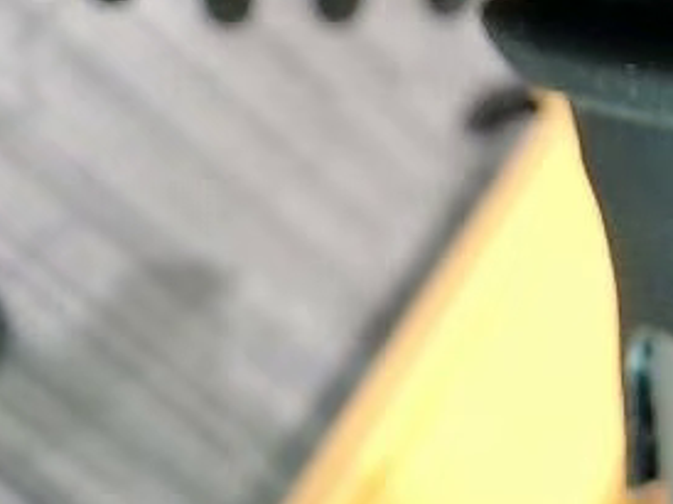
Q1. Camera distance of the spot at x=217, y=84?
A: 62 cm
B: 32 cm
A1. A

Q2. Compute the depth of the spot at x=6, y=377 in camera coordinates.
A: 52 cm
B: 26 cm
A2. A

Q3. So how far away from us is the spot at x=320, y=222 in this picture?
A: 112 cm
B: 65 cm
A3. B

Q4. What's the spatial distance between the spot at x=526, y=23 and the spot at x=146, y=441?
A: 112 cm
B: 54 cm
C: 78 cm
A4. B

Q5. Which of the spot at x=146, y=441 or the spot at x=332, y=67 is the shorter distance from the camera?
A: the spot at x=332, y=67
B: the spot at x=146, y=441
A5. B

Q6. How far away does the spot at x=526, y=23 sit from the point where this was shot?
A: 15 cm
B: 7 cm
C: 22 cm
D: 10 cm
A6. B

Q7. Need depth of the spot at x=67, y=212 from the camera.
A: 20 cm
B: 55 cm
C: 33 cm
A7. B

